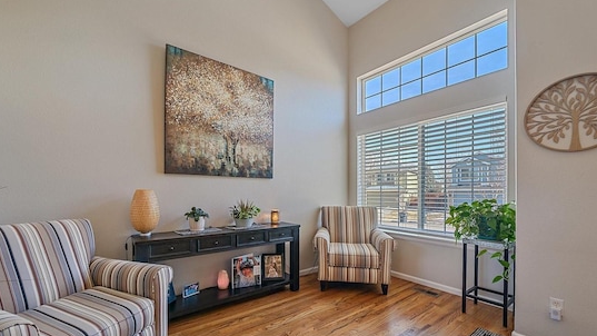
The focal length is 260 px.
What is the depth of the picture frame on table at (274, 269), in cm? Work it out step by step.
Edge pixels: (272, 253), (272, 281)
Physical span ≈ 30.9 cm
Apparent span = 281 - 253 = 28 px
Depth = focal length · physical span / apparent span = 260 · 30.9 / 28 = 286.9 cm
